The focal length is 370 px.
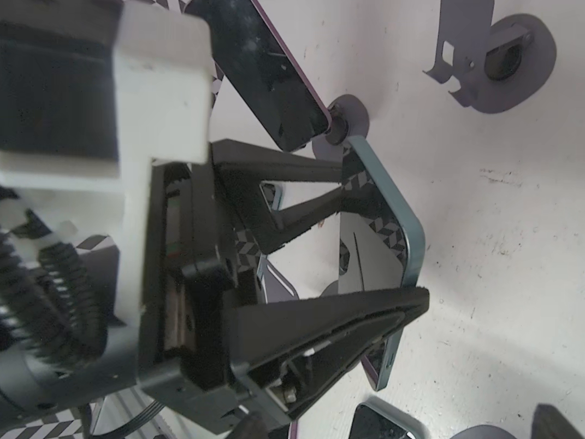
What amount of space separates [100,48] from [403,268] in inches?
4.46

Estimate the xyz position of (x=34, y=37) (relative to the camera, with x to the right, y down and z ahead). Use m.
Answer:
(-0.050, -0.034, 0.086)

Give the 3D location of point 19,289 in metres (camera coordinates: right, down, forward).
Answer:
(-0.066, 0.016, 0.108)

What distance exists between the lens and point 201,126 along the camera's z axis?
10.3cm

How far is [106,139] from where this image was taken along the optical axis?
0.332ft

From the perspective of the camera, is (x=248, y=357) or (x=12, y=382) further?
(x=12, y=382)

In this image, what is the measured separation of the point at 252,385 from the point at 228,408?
2.4cm

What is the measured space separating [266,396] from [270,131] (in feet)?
0.99

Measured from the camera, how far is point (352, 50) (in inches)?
17.20

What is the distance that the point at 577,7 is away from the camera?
26.2 centimetres

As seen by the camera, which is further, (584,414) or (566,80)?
(566,80)

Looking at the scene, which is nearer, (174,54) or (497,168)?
(174,54)

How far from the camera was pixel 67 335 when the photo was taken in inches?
4.58

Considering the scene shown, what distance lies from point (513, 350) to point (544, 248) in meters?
0.08

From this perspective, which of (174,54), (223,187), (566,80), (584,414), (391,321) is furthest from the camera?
(566,80)

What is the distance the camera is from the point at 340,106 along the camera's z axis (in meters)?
0.43

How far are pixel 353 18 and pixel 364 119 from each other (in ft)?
0.45

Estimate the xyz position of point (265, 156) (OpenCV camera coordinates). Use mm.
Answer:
(-11, -29, 186)

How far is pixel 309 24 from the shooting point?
50.7 cm

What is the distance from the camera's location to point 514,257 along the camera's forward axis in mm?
259

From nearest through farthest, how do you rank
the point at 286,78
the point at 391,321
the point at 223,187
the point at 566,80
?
the point at 391,321, the point at 223,187, the point at 566,80, the point at 286,78

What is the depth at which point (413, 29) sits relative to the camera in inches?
14.88
